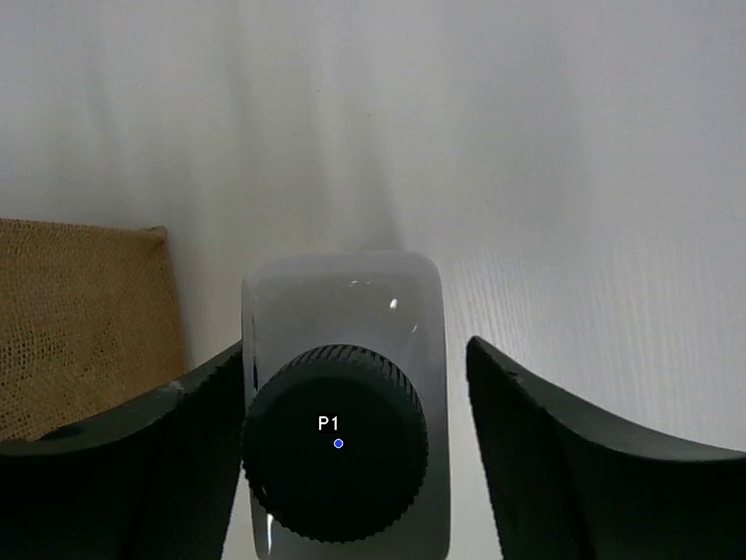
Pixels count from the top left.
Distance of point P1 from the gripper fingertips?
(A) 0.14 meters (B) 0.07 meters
B
